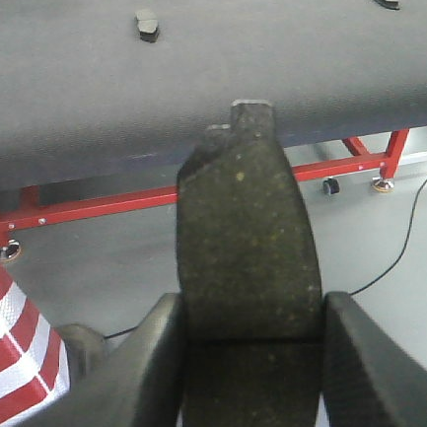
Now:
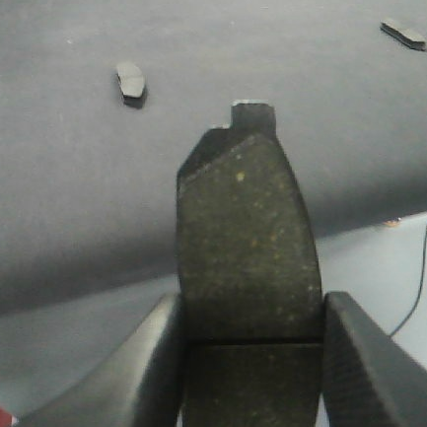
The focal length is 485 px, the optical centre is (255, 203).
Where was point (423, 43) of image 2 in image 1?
[396, 3]
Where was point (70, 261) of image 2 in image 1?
[96, 141]
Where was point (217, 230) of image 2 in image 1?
moved
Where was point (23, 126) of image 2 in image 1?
[60, 51]
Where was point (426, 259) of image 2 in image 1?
[414, 222]
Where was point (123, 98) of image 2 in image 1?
[140, 34]
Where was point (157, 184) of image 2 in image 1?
[164, 93]
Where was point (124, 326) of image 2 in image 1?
[136, 266]
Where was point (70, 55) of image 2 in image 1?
[98, 4]
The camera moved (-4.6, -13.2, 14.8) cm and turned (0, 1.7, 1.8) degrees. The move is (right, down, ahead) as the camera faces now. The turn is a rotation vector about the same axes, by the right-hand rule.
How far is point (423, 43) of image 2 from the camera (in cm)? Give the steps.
In image 1: (396, 3)
Lens distortion: small
Without the rotation = (396, 3) rotated by (0, -1.7, -1.8) degrees = (374, 1)
Disparity in x = 374 − 423 = -49 px
Pixels from centre = 374 − 255 = 119 px
Depth = (focal length × move right − pixels from centre × move ahead) / disparity = (485 × (-4.6) − 119 × 14.8) / (-49) = (-2231 − 1761.2) / (-49) = -3992.2 / (-49) = 81.5 cm
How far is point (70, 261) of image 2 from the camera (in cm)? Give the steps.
In image 1: (96, 141)
Lens distortion: small
Without the rotation = (96, 141) rotated by (0, -1.7, -1.8) degrees = (78, 146)
Disparity in y = 146 − 261 = -115 px
Pixels from centre = 146 − 203 = -57 px
Depth = (focal length × move down − pixels from centre × move ahead) / disparity = (485 × (-13.2) − (-57) × 14.8) / (-115) = (-6402 − (-843.6)) / (-115) = -5558.4 / (-115) = 48.3 cm
